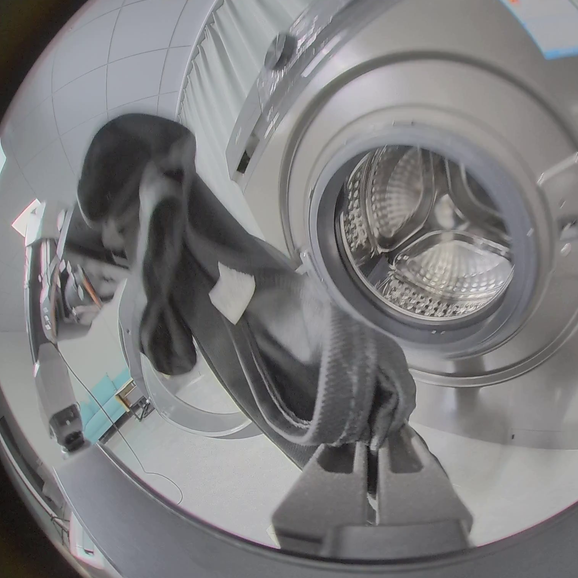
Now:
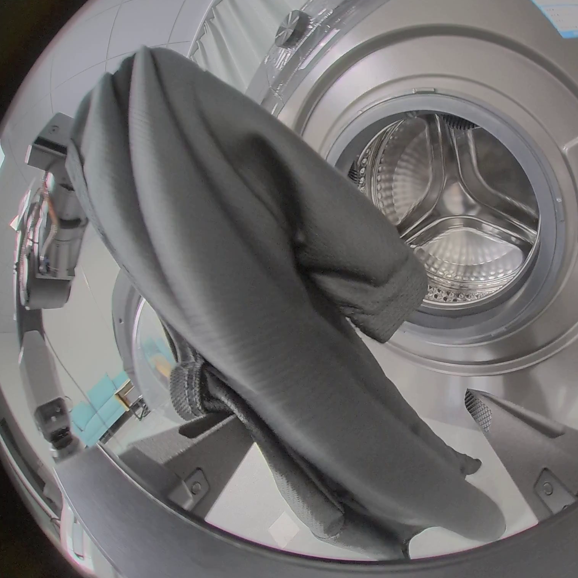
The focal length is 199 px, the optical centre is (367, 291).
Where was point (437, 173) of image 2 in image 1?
[428, 187]
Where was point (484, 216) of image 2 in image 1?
[474, 230]
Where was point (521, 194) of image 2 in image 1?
hidden
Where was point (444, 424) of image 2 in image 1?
[433, 429]
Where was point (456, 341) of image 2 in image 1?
[438, 355]
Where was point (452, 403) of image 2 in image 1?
[439, 410]
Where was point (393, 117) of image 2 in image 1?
[375, 148]
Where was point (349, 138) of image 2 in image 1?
[334, 168]
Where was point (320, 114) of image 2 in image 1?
[308, 142]
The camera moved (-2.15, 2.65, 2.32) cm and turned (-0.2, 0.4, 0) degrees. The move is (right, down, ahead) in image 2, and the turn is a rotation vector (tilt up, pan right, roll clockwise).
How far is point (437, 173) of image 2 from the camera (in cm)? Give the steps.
Match in image 1: (428, 187)
Lens distortion: too large to triangulate
Depth: about 40.9 cm
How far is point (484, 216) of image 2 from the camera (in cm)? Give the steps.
Match in image 1: (474, 230)
Lens distortion: too large to triangulate
Depth: about 40.9 cm
